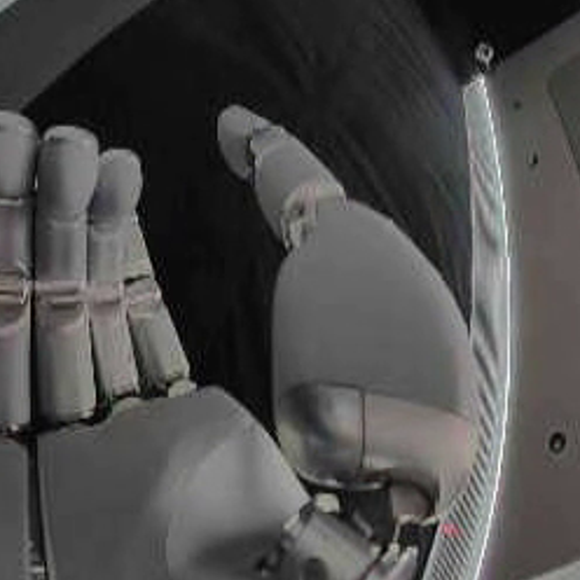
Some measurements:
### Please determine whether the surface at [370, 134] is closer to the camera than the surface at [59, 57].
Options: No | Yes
No

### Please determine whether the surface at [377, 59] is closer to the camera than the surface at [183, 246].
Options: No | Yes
No

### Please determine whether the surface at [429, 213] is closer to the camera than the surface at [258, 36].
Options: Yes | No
No

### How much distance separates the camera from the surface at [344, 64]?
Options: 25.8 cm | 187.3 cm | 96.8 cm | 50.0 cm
96.8 cm

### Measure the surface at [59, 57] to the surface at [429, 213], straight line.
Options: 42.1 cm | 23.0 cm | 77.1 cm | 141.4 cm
141.4 cm

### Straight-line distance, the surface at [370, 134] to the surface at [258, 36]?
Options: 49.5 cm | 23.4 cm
49.5 cm

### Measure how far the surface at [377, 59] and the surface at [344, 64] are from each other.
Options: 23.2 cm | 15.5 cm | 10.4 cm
23.2 cm

